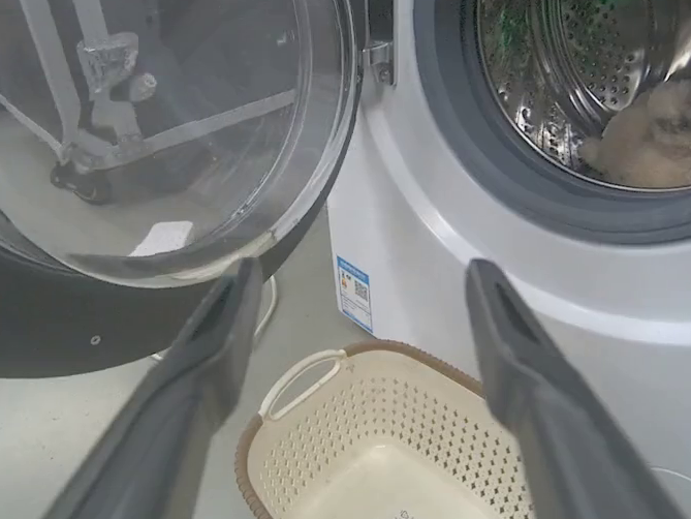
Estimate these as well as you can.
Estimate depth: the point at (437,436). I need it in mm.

Around 588 mm.

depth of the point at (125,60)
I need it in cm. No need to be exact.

Around 35 cm.

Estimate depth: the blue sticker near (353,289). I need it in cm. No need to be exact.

Around 74 cm.

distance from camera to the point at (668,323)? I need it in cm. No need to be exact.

Around 40 cm.

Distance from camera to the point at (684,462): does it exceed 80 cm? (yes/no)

No.

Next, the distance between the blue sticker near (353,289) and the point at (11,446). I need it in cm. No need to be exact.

Around 51 cm.

